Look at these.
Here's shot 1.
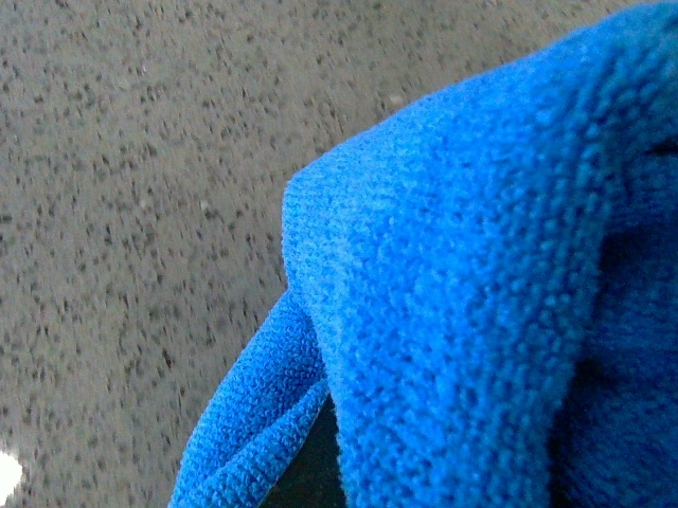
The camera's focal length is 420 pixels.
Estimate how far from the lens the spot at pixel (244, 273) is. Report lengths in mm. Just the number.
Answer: 136
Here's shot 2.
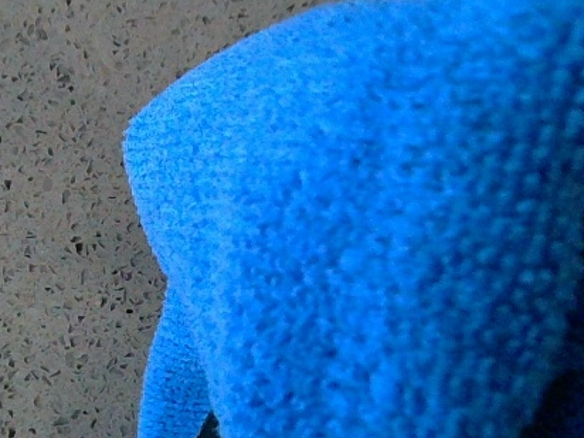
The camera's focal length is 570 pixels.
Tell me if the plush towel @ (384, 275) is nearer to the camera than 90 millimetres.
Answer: yes
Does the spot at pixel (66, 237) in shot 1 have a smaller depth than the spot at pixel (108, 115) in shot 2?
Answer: yes
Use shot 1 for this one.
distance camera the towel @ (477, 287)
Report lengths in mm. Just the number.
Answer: 50
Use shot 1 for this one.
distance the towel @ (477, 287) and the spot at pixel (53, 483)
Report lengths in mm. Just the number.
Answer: 138
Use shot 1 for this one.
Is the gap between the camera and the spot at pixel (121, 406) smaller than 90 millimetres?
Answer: no
